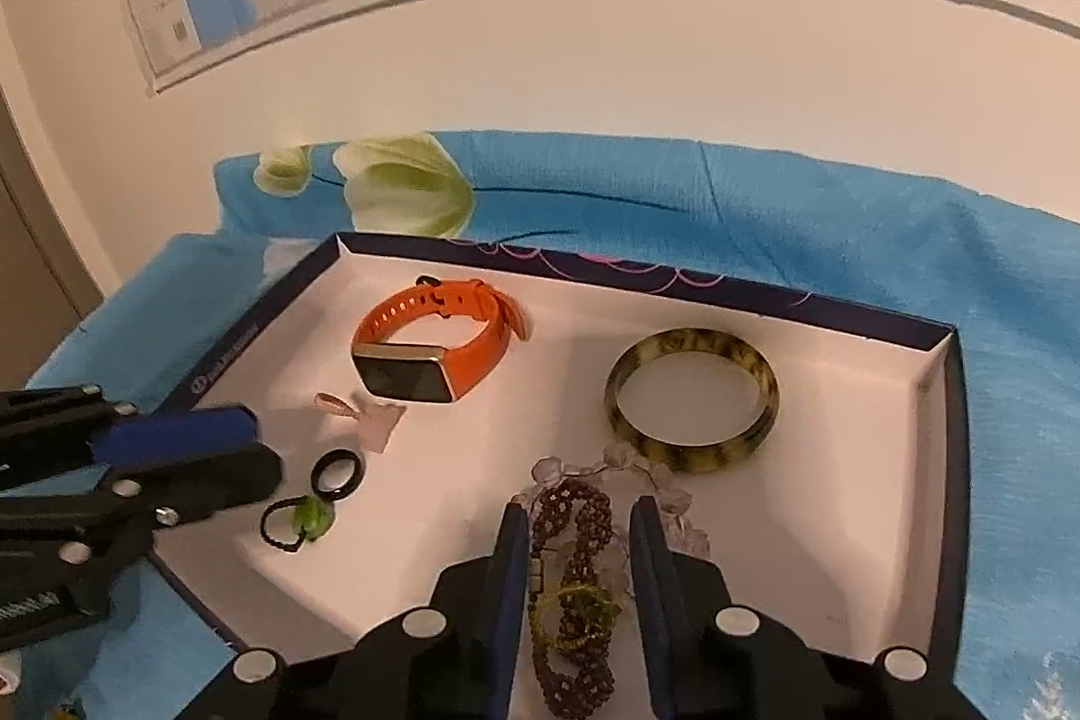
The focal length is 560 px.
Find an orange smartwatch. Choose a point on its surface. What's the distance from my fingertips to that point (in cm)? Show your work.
Where the fingertips would meet: pixel (581, 535), depth ≈ 12.9 cm
Orange smartwatch: pixel (393, 370), depth ≈ 20.6 cm
Forward = object depth − fingertip depth = 20.6 − 12.9 = 7.7 cm
Right of the fingertips ≈ -7.1 cm
Down from the fingertips ≈ -4.1 cm
Straight-line distance = √(forward² + right² + down²) = √(7.7² + (-7.1)² + (-4.1)²) = 11.2 cm
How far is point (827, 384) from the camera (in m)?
0.190
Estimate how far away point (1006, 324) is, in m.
0.201
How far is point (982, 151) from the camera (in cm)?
18.7
